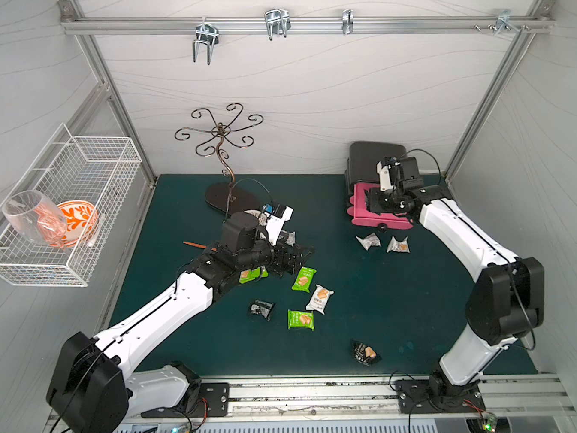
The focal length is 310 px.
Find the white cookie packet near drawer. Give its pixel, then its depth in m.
(372, 239), 1.020 m
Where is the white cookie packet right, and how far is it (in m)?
(402, 246), 1.007 m
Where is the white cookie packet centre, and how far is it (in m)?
(318, 301), 0.899 m
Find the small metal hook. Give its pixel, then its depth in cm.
(347, 23), 80.4 cm
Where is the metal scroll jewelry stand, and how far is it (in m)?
(230, 196), 1.145 m
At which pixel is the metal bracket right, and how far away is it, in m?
(505, 15), 0.783 m
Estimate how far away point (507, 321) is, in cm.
48.2
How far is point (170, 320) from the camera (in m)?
0.487
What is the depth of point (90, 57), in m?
0.883
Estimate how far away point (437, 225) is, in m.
0.599
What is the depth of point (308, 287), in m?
0.936
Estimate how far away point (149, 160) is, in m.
1.216
